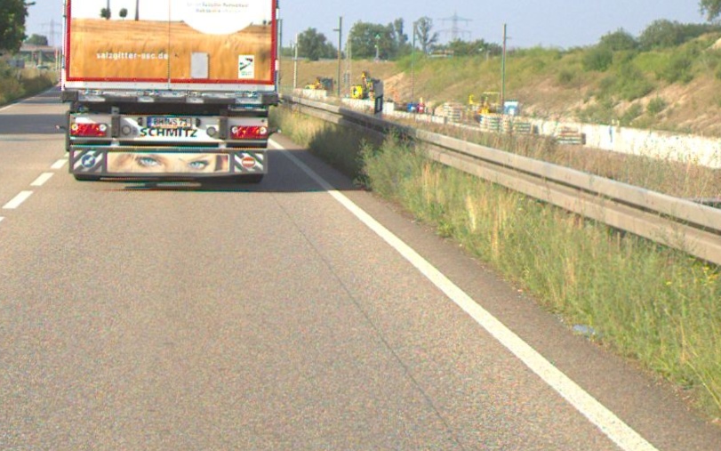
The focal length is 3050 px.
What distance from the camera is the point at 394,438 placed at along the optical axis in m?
12.9

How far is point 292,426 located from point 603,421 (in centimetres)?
143

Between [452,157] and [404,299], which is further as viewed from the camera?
[452,157]

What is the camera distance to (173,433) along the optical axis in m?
12.9

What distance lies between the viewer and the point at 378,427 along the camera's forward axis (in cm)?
1316

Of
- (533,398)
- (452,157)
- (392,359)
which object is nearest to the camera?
(533,398)

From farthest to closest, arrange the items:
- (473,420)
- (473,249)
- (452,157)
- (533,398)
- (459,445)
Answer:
(452,157)
(473,249)
(533,398)
(473,420)
(459,445)

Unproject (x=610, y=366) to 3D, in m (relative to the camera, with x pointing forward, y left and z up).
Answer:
(16.09, -1.31, -0.73)

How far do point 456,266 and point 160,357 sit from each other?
789 cm

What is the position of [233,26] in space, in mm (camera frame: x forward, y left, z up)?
(34850, 1450, 2265)

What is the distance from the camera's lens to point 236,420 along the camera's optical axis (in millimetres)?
13382

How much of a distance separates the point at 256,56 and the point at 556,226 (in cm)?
1274

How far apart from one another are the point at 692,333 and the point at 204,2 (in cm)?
1948

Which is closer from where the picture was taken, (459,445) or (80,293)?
(459,445)

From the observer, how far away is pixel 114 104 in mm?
34834

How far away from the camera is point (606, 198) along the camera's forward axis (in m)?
22.3

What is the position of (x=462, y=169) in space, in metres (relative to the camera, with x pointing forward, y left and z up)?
(34.09, -1.14, 0.62)

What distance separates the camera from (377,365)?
16.0m

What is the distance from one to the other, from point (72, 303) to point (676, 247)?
399 centimetres

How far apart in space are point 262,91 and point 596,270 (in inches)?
646

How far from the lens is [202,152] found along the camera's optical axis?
136ft

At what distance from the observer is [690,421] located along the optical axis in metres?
13.6

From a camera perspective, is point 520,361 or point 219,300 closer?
point 520,361
